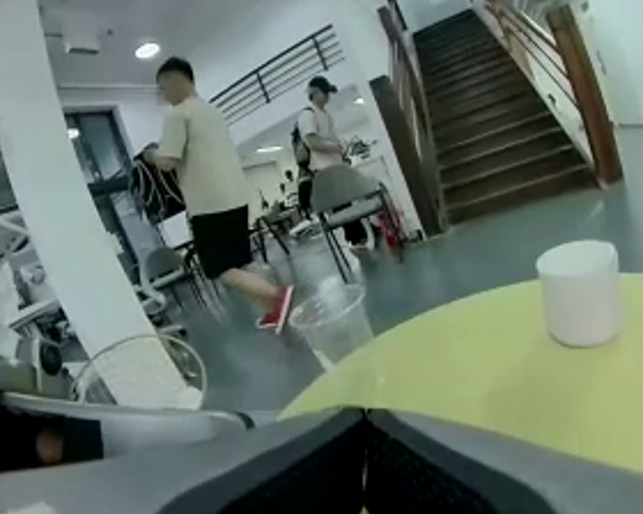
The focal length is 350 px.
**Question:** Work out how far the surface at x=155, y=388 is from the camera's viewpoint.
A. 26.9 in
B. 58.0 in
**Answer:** B. 58.0 in

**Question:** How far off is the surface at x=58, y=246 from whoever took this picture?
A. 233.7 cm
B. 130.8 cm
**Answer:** B. 130.8 cm

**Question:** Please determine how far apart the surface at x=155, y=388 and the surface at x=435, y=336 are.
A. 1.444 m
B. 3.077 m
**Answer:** A. 1.444 m

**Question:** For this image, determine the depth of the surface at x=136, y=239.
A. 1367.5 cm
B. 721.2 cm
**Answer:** B. 721.2 cm

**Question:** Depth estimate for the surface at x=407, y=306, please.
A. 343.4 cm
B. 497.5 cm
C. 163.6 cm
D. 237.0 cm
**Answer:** C. 163.6 cm

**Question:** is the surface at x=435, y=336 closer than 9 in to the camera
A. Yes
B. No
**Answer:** B. No

